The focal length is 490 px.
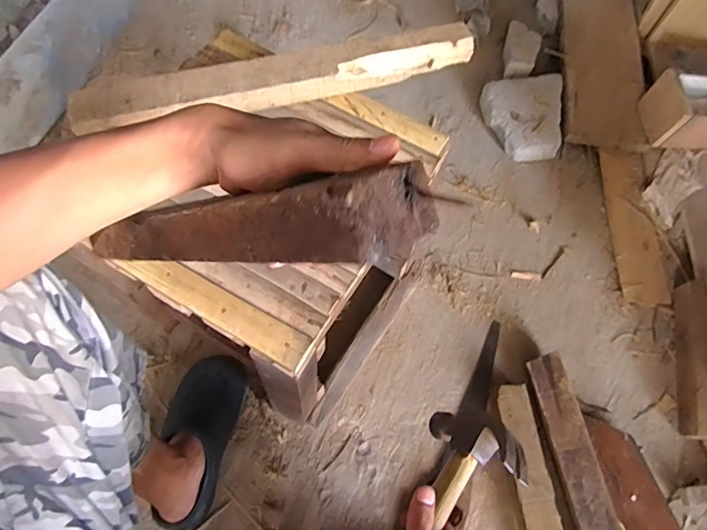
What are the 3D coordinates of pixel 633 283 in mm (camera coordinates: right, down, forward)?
(567, 38, 992)

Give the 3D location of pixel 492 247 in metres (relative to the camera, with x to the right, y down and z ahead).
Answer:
(0.290, -0.036, 1.022)

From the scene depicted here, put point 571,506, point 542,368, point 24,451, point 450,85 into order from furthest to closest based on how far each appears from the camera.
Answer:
point 450,85, point 542,368, point 571,506, point 24,451

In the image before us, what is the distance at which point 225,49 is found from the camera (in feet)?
2.294

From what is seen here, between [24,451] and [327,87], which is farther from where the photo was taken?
[327,87]

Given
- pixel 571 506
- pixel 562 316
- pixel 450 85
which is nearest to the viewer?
pixel 571 506

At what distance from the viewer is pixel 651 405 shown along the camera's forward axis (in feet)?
2.977

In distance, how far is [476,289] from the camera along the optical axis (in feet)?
3.224

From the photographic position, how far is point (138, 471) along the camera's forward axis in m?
0.672

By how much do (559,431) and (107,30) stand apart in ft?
4.502

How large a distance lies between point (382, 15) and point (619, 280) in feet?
2.972

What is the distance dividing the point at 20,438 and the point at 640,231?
1122 mm

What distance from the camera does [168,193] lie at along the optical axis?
1.034 feet

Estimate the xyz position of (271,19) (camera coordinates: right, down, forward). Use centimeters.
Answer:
(-21.7, -65.1, 129.7)

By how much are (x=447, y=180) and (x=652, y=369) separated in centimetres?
55.5

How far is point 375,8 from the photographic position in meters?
1.329

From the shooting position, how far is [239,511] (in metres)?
0.801

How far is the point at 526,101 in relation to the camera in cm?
112.0

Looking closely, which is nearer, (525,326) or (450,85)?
(525,326)

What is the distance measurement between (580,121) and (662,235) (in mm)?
313

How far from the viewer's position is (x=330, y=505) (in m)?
0.808

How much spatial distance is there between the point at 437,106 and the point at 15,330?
1006 mm

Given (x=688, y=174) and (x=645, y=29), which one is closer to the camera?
(x=688, y=174)
